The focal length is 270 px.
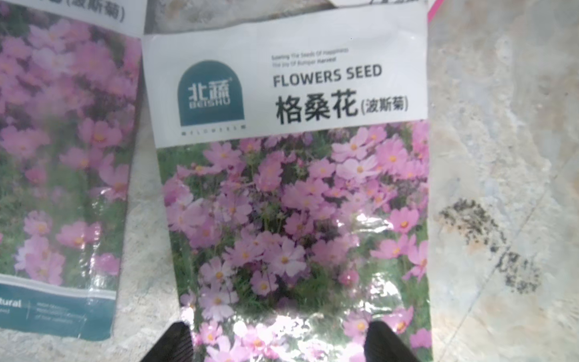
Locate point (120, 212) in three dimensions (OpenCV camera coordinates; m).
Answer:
(-0.077, 0.013, 0.119)

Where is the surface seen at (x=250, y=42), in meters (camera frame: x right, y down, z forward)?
(-0.016, -0.053, 0.108)

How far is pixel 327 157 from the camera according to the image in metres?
0.115

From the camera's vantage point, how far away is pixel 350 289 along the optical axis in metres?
0.126

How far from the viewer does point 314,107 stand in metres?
0.112

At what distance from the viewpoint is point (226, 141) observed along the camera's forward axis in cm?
11.3

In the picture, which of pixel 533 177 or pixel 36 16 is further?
pixel 533 177

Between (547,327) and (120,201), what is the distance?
0.205 m

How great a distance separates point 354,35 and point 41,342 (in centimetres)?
19.5

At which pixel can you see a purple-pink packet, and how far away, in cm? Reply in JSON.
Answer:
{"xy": [292, 204], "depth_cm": 11.8}

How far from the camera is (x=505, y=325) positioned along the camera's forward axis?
5.20 inches

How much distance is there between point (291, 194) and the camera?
0.117 m

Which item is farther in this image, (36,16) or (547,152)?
(547,152)

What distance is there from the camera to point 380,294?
0.127m

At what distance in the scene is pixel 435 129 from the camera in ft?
0.384

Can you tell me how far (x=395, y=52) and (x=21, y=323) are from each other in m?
0.203
